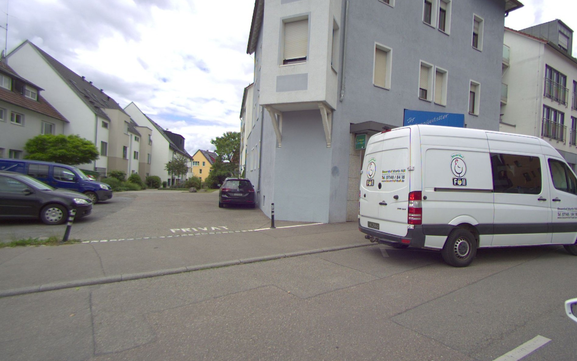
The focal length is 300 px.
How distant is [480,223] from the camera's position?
575cm

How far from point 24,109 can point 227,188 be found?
69.7 ft

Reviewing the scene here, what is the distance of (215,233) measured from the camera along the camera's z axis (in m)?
8.02

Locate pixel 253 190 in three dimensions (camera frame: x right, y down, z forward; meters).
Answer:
(-2.03, 0.55, 17.38)

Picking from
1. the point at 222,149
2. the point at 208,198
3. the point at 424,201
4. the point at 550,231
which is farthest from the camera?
the point at 222,149

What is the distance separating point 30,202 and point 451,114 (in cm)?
1495

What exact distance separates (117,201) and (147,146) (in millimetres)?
35073

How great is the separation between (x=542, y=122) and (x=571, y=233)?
19.7 meters

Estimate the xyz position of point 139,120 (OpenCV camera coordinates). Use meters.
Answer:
(-25.12, -9.58, 50.43)

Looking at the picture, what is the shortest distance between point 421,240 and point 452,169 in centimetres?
143

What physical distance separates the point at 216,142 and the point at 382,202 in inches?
1973

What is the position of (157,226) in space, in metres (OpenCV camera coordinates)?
(-3.84, 1.30, 8.74)

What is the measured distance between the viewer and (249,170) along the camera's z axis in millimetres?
22738

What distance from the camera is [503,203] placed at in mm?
5953

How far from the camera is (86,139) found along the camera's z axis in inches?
979

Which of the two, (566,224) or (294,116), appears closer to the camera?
(566,224)

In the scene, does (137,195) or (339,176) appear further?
(137,195)

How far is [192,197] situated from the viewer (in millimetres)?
18346

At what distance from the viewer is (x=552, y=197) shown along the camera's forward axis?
6416 millimetres

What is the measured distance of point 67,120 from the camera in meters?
29.0

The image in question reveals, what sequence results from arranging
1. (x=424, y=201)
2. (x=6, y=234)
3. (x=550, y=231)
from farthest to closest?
(x=6, y=234)
(x=550, y=231)
(x=424, y=201)

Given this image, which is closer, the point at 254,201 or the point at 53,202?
the point at 53,202

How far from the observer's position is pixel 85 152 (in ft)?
79.6
